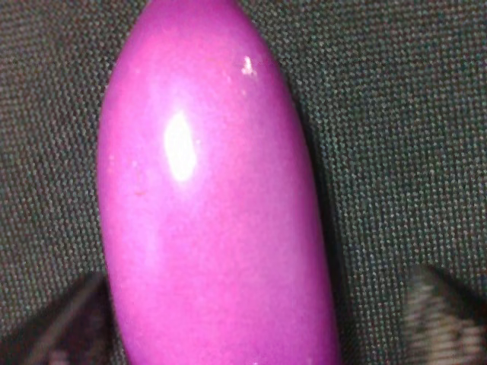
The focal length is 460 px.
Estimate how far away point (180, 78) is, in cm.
8.7
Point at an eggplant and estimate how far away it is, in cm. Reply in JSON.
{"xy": [213, 213], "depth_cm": 8.5}
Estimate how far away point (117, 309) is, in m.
0.10
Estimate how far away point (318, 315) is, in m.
0.09
